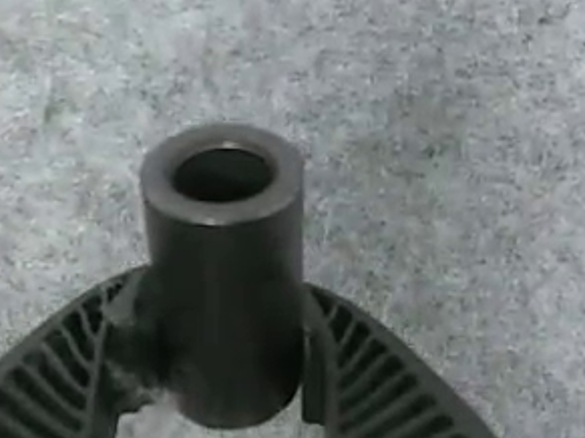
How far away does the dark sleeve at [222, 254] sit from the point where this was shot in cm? About 10.9cm.
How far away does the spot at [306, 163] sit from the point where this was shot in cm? About 25.6cm.
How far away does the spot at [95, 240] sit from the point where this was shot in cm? About 24.9cm.
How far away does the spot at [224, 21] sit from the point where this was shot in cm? About 27.1cm.
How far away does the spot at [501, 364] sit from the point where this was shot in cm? About 23.9cm.
